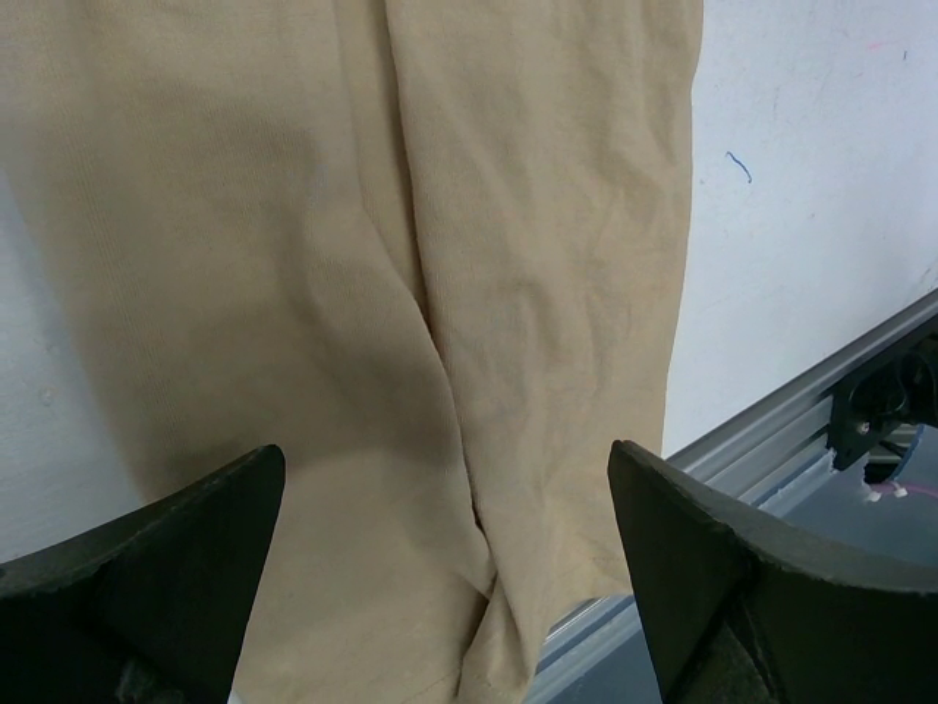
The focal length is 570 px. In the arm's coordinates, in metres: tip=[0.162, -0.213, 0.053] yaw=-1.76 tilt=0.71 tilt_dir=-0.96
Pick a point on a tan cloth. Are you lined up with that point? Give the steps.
Tan cloth: pixel (359, 235)
Spot straight below the gripper: (395, 405)
Offset right in the image ≈ -0.007 m
Offset up in the image ≈ 0.051 m
Image right, in the arm's axes = (cos(yaw), sin(yaw)) = (cos(-1.76), sin(-1.76)) = (-0.188, -0.982)
Image up, in the arm's axes = (-sin(yaw), cos(yaw)) = (0.982, -0.188)
Move = offset right × image right + offset up × image up = -0.007 × (-0.188, -0.982) + 0.051 × (0.982, -0.188) = (0.051, -0.003) m
Target = tip + move = (0.162, -0.213) + (0.051, -0.003) = (0.213, -0.216) m
Distance to move = √(0.051² + (-0.003)²) = 0.051 m
Lined up (within 0.02 m)? 0.051 ≥ 0.02, so no
